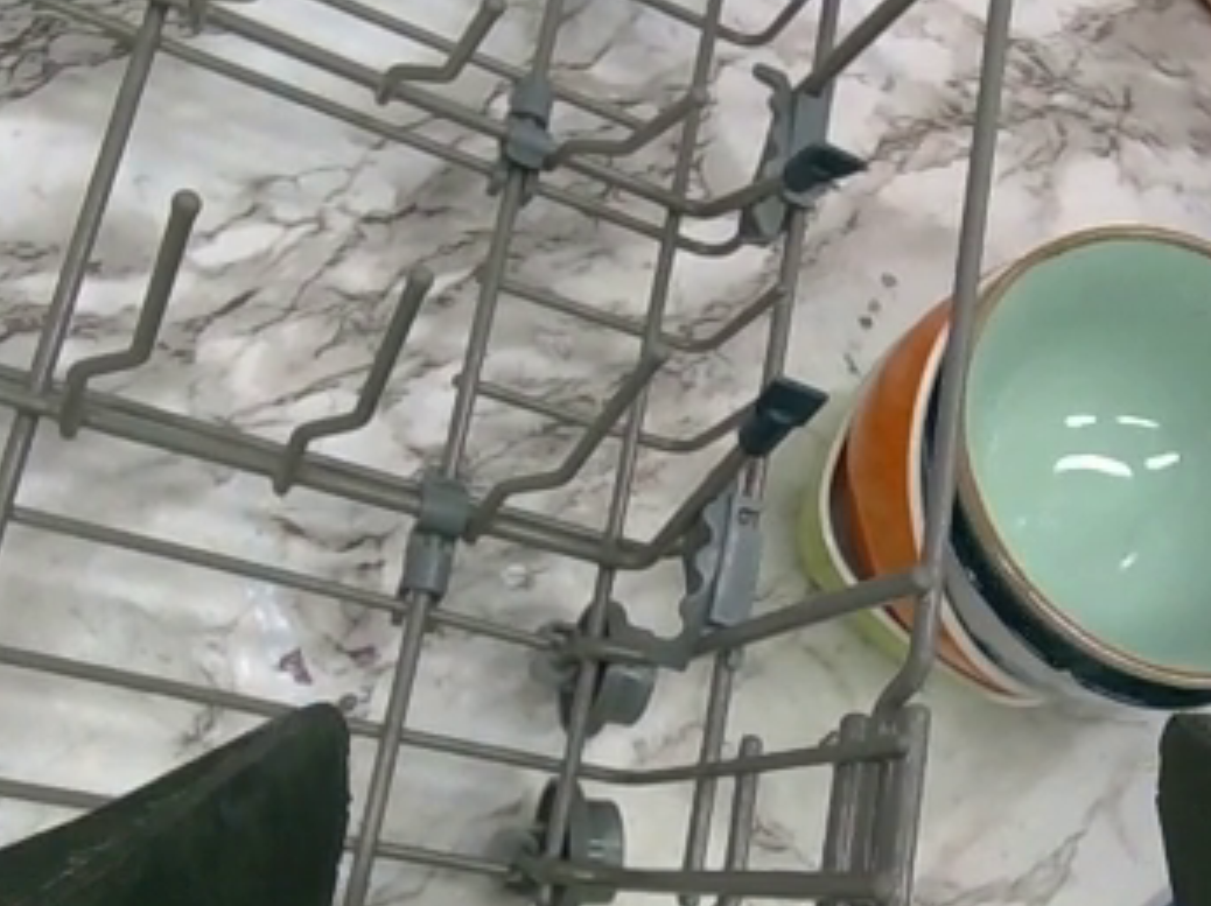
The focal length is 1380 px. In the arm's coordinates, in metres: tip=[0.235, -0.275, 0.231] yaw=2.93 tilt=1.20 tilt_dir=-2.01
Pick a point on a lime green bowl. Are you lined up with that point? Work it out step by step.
Lime green bowl: pixel (1177, 515)
Where the gripper would land, going straight down: (325, 854)
Offset right in the picture: about 0.194 m
Offset up in the picture: about 0.090 m
Picture right, in the arm's axes = (cos(yaw), sin(yaw)) = (cos(2.93), sin(2.93)) = (-0.978, 0.210)
Picture up, in the arm's axes = (-sin(yaw), cos(yaw)) = (-0.210, -0.978)
Move = offset right * picture right + offset up * picture up = 0.194 * (-0.978, 0.210) + 0.090 * (-0.210, -0.978) = (-0.209, -0.047) m
New position = tip + move = (0.235, -0.275) + (-0.209, -0.047) = (0.026, -0.322) m
Distance to move = sqrt((-0.209)^2 + (-0.047)^2) = 0.214 m
Lined up (within 0.02 m)? 0.214 >= 0.02, so no
